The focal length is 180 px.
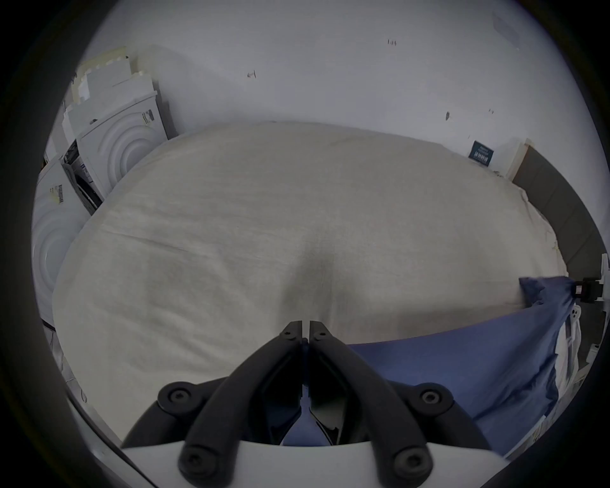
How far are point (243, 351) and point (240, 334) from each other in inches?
0.84

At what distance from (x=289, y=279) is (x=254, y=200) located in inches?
7.04

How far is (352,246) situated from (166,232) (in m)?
0.342

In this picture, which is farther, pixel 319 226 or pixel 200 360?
pixel 319 226

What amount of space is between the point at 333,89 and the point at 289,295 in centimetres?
88.6

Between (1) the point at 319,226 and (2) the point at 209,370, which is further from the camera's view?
(1) the point at 319,226

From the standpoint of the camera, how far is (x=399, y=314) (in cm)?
20.1

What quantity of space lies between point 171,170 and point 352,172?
21.63 inches

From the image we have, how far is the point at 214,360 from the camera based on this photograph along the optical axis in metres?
0.165

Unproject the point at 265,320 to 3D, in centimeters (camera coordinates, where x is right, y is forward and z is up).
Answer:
(-4.8, 19.9, -9.1)

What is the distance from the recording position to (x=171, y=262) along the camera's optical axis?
0.241m

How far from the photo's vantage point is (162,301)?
0.662 feet

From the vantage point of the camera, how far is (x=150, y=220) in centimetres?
30.2

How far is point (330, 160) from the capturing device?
429mm

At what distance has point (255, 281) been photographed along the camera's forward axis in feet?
0.753

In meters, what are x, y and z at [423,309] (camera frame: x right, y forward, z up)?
(0.162, 0.202, -0.089)

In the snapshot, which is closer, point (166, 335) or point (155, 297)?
point (166, 335)

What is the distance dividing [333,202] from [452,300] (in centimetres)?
26.4

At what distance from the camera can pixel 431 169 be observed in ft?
1.478

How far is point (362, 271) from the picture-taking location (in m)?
0.238

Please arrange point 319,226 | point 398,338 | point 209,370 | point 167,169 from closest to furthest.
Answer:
1. point 209,370
2. point 398,338
3. point 319,226
4. point 167,169

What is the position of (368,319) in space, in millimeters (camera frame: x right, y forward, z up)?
(76, 199, -91)

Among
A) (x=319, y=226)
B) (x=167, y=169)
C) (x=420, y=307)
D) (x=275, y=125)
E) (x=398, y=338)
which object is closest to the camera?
(x=398, y=338)
